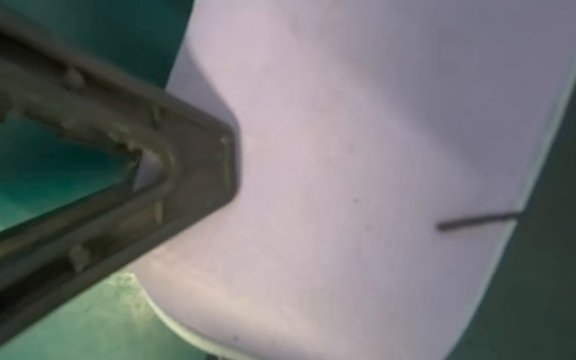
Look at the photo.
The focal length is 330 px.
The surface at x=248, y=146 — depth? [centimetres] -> The surface at x=248, y=146 appears at a camera distance of 9.0 cm.
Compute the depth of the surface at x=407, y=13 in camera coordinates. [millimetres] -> From where the picture was taken, the surface at x=407, y=13 is about 91 mm away.
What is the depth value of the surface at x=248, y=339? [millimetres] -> The surface at x=248, y=339 sits 108 mm from the camera.
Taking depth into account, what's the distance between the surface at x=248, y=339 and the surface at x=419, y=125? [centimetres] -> Measured point to point, the surface at x=248, y=339 and the surface at x=419, y=125 are 7.8 cm apart.
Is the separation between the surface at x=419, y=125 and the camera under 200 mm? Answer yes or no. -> yes
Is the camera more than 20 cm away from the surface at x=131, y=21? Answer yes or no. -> no
